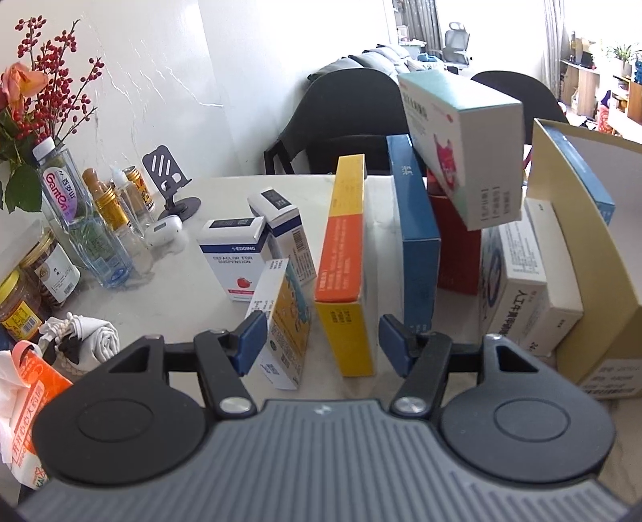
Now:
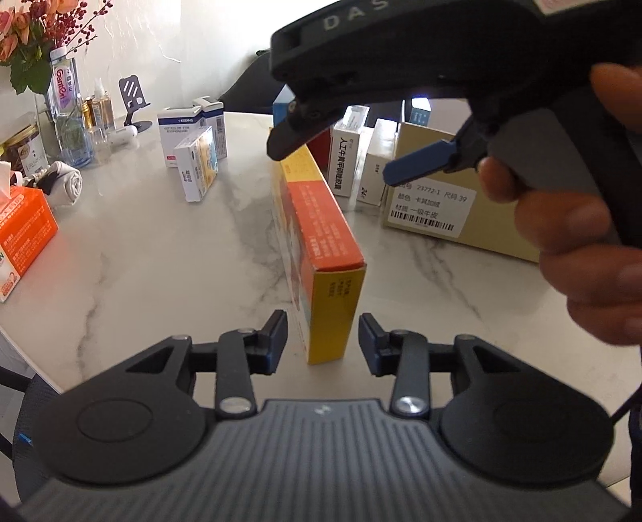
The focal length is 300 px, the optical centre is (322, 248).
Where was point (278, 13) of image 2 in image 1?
[319, 29]
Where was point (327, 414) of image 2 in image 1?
on the gripper
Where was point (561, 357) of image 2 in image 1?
out of view
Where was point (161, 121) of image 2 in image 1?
[207, 248]
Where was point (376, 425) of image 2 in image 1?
on the gripper
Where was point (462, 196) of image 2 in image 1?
out of view
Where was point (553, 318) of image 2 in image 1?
out of view
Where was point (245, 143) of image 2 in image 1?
hidden
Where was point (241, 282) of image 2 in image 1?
out of view
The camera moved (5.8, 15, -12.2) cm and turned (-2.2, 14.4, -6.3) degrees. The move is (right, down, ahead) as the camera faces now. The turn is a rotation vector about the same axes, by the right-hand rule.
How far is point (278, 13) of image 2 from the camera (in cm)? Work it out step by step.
Same point in image 1: (319, 29)
Lens distortion: too large to triangulate
Depth: about 129.2 cm
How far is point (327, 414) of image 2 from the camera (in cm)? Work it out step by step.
Same point in image 1: it moves with the camera, so can't triangulate
Depth: about 5.7 cm
